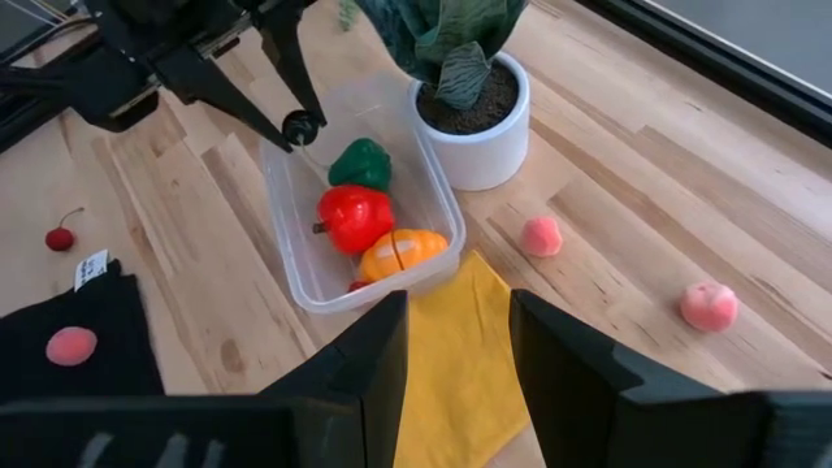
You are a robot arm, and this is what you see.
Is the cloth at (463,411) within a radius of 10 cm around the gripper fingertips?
no
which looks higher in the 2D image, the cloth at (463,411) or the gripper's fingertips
the gripper's fingertips
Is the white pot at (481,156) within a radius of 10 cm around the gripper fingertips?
no
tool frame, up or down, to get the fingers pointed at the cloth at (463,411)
down
